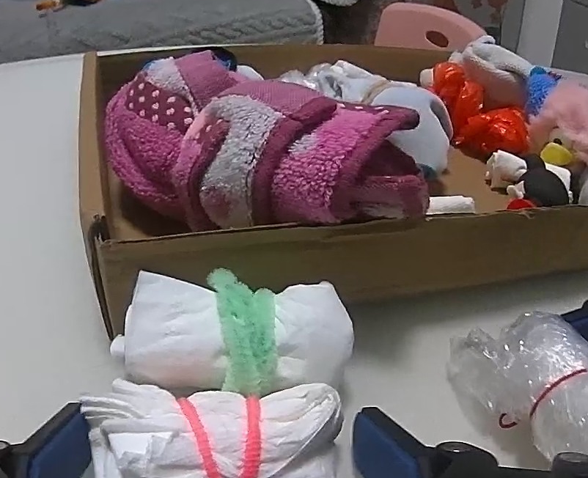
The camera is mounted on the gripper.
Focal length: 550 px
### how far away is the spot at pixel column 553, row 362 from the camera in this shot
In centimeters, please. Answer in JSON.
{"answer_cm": 14.8}

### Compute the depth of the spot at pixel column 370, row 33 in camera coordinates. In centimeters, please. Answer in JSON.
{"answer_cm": 118.0}

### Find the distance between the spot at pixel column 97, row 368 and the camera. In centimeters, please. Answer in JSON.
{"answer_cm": 17.7}

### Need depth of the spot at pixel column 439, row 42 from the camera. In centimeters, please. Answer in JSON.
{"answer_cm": 89.6}

